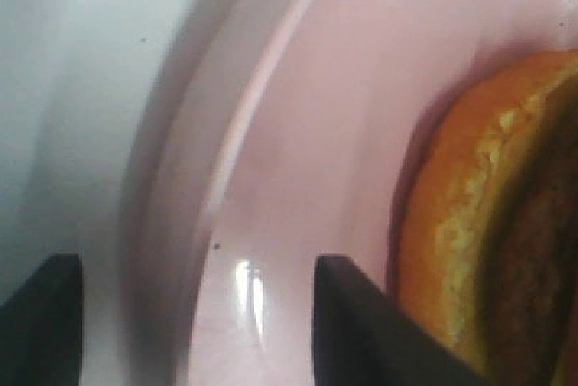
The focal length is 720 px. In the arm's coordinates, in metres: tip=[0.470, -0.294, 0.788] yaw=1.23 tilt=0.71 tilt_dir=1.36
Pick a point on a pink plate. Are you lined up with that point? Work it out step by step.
Pink plate: at (317, 162)
Where the gripper would land, going straight down: (151, 274)
Offset right in the picture ≈ 0.053 m
Offset up in the picture ≈ 0.007 m
Picture right, in the arm's axes = (cos(yaw), sin(yaw)) = (cos(1.23), sin(1.23)) = (0.334, 0.942)
Picture up, in the arm's axes = (-sin(yaw), cos(yaw)) = (-0.942, 0.334)
Move = offset right * picture right + offset up * picture up = 0.053 * (0.334, 0.942) + 0.007 * (-0.942, 0.334) = (0.011, 0.052) m
Target = tip + move = (0.470, -0.294) + (0.011, 0.052) = (0.481, -0.242) m
Distance to move = sqrt(0.011^2 + 0.052^2) = 0.053 m
Lined up (within 0.02 m)? 0.053 >= 0.02, so no
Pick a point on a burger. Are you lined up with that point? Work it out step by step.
Burger: at (526, 262)
Where the gripper would land, going straight down: (151, 274)
Offset right in the picture ≈ 0.083 m
Offset up in the picture ≈ -0.014 m
Picture right, in the arm's axes = (cos(yaw), sin(yaw)) = (cos(1.23), sin(1.23)) = (0.334, 0.942)
Picture up, in the arm's axes = (-sin(yaw), cos(yaw)) = (-0.942, 0.334)
Move = offset right * picture right + offset up * picture up = 0.083 * (0.334, 0.942) + (-0.014) * (-0.942, 0.334) = (0.041, 0.074) m
Target = tip + move = (0.470, -0.294) + (0.041, 0.074) = (0.511, -0.220) m
Distance to move = sqrt(0.041^2 + 0.074^2) = 0.085 m
Lined up (within 0.02 m)? 0.085 >= 0.02, so no
